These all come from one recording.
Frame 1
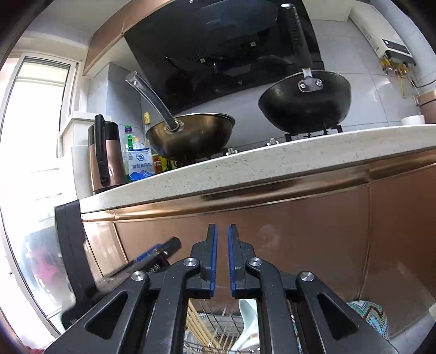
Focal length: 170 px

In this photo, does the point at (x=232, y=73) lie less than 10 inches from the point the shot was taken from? No.
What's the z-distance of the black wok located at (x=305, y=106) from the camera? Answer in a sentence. The black wok located at (x=305, y=106) appears at a camera distance of 14.3 inches.
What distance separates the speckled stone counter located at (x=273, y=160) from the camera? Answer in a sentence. The speckled stone counter located at (x=273, y=160) is at a depth of 9.0 inches.
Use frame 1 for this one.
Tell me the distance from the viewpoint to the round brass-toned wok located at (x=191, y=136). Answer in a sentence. The camera sees the round brass-toned wok located at (x=191, y=136) at a depth of 19.3 inches.
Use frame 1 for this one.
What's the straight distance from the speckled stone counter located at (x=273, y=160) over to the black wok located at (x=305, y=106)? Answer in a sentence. From the speckled stone counter located at (x=273, y=160) to the black wok located at (x=305, y=106) it is 10.4 inches.
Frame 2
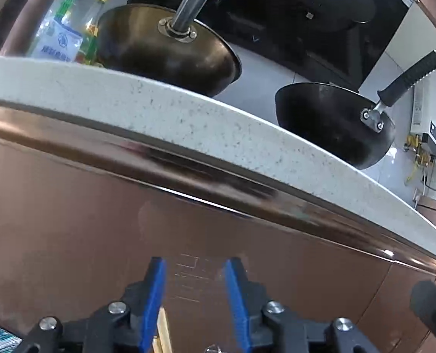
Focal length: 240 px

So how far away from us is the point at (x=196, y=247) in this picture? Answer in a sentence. The point at (x=196, y=247) has a depth from the camera of 7.9 inches.
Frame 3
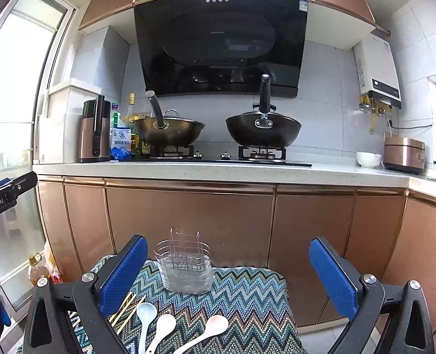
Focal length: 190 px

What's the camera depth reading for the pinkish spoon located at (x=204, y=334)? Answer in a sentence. The z-distance from the camera to the pinkish spoon located at (x=204, y=334) is 12.0 inches.
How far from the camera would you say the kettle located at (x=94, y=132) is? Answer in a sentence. The camera depth at the kettle located at (x=94, y=132) is 23.5 inches.
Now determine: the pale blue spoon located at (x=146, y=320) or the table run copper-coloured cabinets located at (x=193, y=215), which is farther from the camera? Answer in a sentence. Comparing the pale blue spoon located at (x=146, y=320) with the table run copper-coloured cabinets located at (x=193, y=215), the object at greater depth is the table run copper-coloured cabinets.
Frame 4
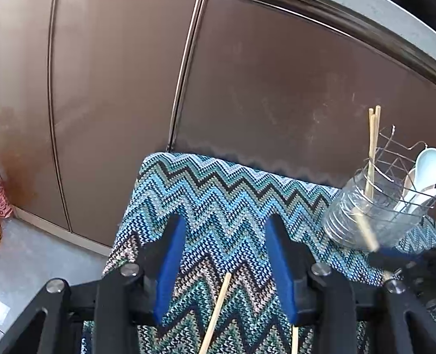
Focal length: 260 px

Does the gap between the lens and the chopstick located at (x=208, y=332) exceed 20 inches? No.
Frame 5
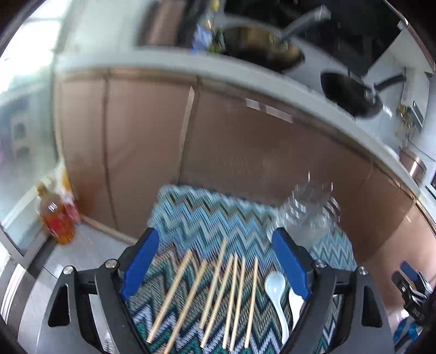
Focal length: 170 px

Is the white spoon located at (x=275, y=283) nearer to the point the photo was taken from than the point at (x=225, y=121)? Yes.
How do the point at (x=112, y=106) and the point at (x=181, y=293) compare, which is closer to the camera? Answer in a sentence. For the point at (x=112, y=106) versus the point at (x=181, y=293), closer to the camera is the point at (x=181, y=293).
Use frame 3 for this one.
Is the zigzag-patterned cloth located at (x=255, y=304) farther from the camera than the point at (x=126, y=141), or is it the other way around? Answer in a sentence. Of the zigzag-patterned cloth located at (x=255, y=304) and the point at (x=126, y=141), the one with the larger depth is the point at (x=126, y=141).
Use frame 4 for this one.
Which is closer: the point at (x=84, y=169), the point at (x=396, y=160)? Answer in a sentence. Comparing the point at (x=84, y=169) with the point at (x=396, y=160), the nearer to the camera is the point at (x=396, y=160).
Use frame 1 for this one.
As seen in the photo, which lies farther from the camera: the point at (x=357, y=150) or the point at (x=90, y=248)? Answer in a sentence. Of the point at (x=357, y=150) and the point at (x=90, y=248), the one sitting further away is the point at (x=90, y=248).
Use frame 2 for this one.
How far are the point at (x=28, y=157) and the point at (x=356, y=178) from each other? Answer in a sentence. The point at (x=28, y=157) and the point at (x=356, y=178) are 12.5 inches apart.
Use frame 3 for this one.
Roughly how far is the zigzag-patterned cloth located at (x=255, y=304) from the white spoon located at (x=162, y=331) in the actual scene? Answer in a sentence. The white spoon located at (x=162, y=331) lies at a distance from the zigzag-patterned cloth located at (x=255, y=304) of about 9.3 inches.
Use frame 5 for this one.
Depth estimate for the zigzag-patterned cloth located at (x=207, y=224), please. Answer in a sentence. The camera is separated from the zigzag-patterned cloth located at (x=207, y=224) by 14.9 inches.
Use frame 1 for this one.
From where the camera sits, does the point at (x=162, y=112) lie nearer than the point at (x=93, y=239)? Yes.
